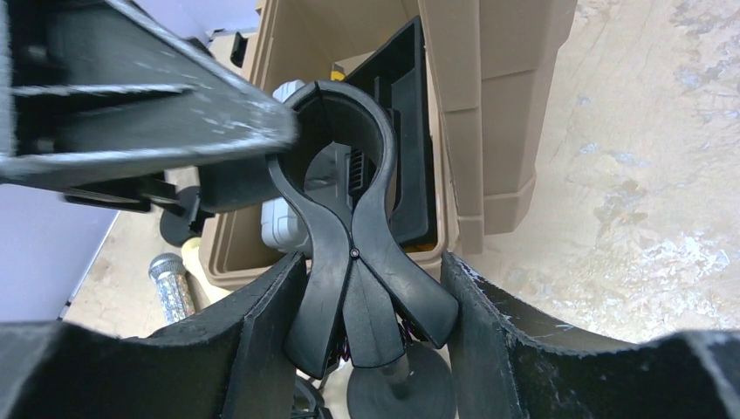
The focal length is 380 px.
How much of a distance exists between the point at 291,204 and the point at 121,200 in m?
0.08

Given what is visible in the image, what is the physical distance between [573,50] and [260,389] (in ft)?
1.85

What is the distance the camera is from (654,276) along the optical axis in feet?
1.20

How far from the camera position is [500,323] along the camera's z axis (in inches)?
3.56

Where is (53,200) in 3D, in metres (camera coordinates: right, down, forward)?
(-0.590, -0.026, 0.682)

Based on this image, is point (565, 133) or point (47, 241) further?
point (47, 241)

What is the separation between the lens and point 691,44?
44.4 centimetres

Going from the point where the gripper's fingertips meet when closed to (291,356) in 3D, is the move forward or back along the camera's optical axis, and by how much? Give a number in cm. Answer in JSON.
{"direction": "back", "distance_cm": 4.0}

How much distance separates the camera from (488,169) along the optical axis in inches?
6.49

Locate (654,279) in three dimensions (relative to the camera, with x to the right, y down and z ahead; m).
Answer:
(0.269, 0.063, 0.363)

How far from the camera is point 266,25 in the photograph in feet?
1.58

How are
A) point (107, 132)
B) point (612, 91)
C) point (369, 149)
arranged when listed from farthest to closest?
point (612, 91) > point (369, 149) > point (107, 132)

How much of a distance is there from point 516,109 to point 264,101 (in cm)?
8.4

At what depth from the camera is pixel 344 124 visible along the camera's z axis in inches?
5.60

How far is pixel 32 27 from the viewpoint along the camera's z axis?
11.4cm

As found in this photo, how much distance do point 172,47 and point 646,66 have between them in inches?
20.88

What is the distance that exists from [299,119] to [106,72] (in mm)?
62

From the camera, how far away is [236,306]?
10.3cm

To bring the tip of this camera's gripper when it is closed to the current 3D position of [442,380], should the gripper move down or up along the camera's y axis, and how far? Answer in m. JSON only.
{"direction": "down", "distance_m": 0.141}

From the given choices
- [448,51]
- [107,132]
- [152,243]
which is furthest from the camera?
[152,243]

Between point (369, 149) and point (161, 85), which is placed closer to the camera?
point (161, 85)

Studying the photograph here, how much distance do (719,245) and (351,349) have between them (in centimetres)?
41.3

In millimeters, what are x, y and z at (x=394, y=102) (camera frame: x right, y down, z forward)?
(24, -150, 507)

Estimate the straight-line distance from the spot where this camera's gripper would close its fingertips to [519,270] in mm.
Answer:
311

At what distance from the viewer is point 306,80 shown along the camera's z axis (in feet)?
1.80

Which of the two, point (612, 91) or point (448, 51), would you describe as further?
point (612, 91)

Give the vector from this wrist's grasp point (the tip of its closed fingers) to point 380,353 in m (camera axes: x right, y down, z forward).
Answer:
(0.003, 0.013, -0.041)
